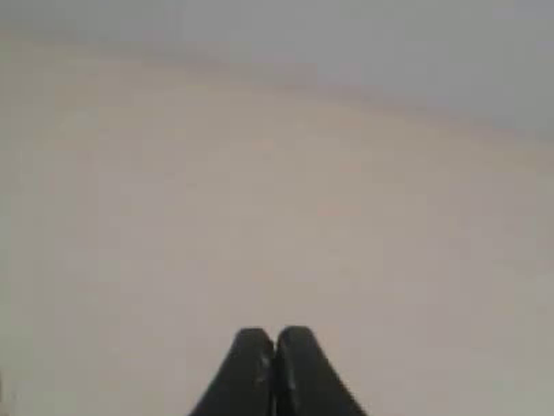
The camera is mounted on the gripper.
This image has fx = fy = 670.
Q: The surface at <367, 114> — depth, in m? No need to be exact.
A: About 0.65 meters from the camera.
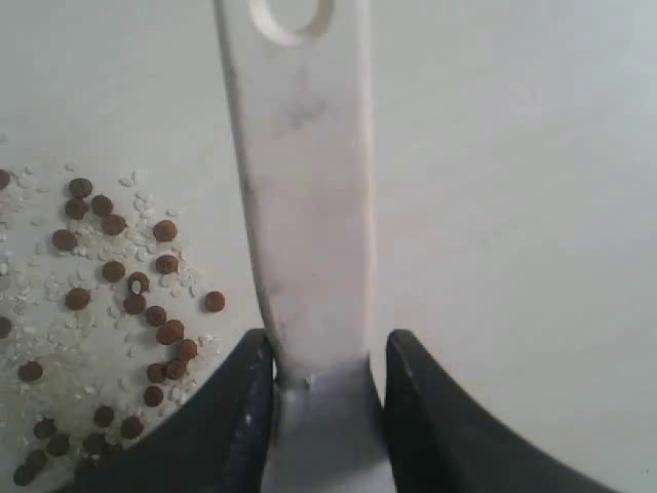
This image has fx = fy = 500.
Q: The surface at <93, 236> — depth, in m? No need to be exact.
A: About 0.19 meters from the camera.
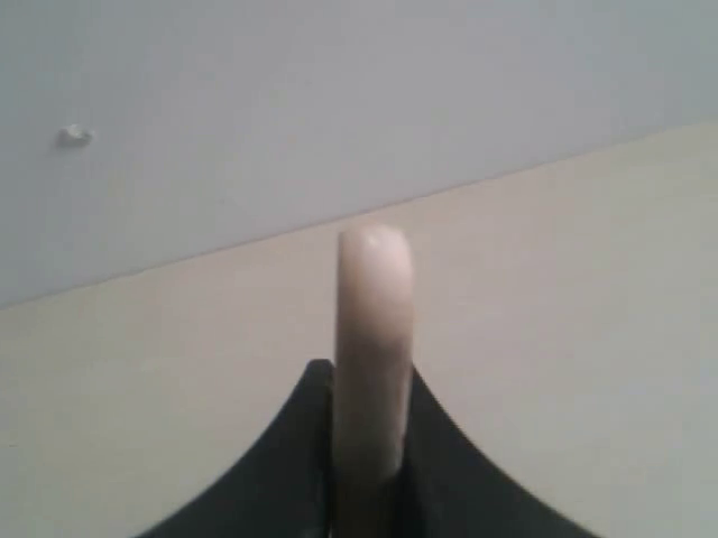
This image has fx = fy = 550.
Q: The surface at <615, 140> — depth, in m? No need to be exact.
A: About 0.51 meters from the camera.
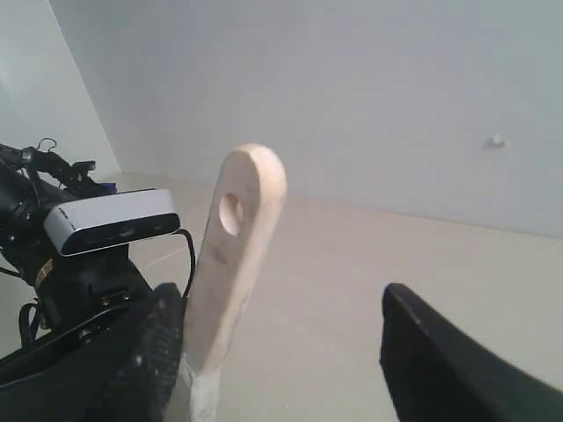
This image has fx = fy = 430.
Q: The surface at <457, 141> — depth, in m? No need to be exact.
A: About 0.58 meters from the camera.
